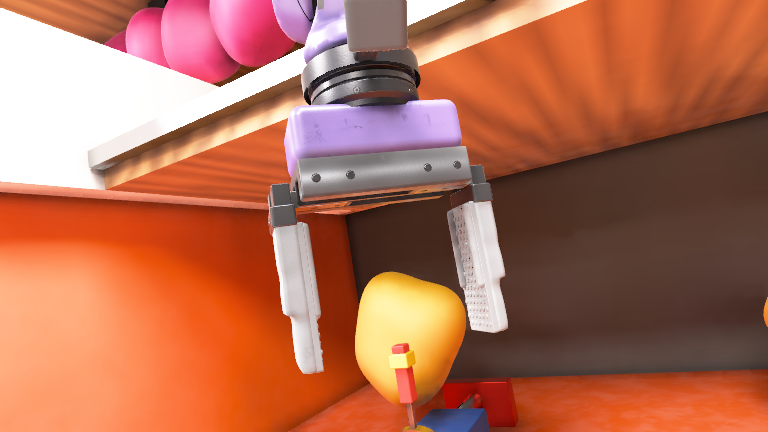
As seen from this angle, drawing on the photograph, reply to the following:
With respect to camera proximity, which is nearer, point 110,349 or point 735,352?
point 110,349

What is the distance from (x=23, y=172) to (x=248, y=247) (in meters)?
0.42

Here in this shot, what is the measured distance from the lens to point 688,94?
25.30 inches

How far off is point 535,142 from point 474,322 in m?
0.59

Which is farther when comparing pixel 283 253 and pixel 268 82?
pixel 268 82

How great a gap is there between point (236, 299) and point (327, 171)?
721 mm

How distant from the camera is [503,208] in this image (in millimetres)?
1064

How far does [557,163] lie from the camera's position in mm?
1010

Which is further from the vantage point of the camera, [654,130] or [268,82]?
[654,130]

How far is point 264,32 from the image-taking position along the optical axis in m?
0.87

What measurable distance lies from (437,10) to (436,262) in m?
0.82

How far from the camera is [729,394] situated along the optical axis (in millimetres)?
735

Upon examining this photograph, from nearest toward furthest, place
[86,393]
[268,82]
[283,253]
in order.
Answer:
1. [283,253]
2. [268,82]
3. [86,393]

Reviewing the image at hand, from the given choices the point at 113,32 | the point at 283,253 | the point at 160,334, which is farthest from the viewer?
the point at 113,32

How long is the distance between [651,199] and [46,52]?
107.8 cm

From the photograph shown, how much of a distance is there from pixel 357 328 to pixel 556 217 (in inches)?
21.83

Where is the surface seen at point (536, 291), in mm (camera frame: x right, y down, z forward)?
(350, 173, 1022)

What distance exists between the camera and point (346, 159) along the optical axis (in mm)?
229

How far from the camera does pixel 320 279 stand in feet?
3.66

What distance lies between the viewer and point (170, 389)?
0.72m

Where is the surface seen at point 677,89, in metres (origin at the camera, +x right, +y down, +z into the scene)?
(0.402, -0.173, 0.610)

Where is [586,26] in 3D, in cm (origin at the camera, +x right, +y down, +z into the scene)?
(17.6, -16.5, 38.7)

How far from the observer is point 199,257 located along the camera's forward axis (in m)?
0.82
